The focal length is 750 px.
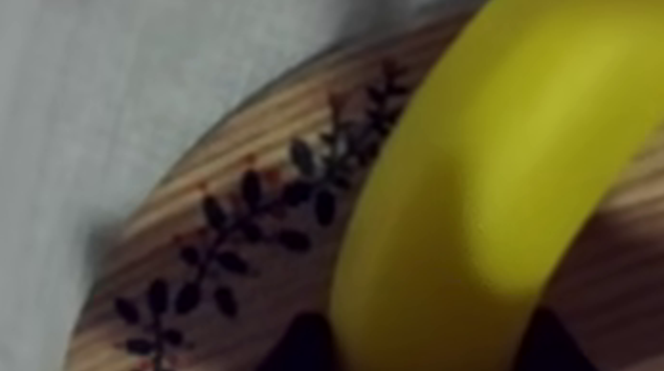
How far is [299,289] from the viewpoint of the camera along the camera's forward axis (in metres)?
0.168

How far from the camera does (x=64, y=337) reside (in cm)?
19.5

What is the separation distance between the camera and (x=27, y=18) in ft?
0.609

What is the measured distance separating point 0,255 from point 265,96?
0.320 feet

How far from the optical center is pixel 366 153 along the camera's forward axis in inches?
6.16

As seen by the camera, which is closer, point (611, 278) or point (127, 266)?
point (611, 278)

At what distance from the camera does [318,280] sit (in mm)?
166

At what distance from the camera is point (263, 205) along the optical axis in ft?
0.539

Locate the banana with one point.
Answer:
(553, 169)

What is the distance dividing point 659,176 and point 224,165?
9.4 centimetres

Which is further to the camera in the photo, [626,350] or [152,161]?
[152,161]

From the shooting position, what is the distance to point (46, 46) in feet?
0.607

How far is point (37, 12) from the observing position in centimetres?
18.5

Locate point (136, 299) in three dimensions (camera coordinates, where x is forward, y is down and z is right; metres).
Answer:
(0.176, 0.027, -0.048)

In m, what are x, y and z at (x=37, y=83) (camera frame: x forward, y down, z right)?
(0.187, -0.026, -0.080)

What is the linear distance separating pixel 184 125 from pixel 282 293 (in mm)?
47
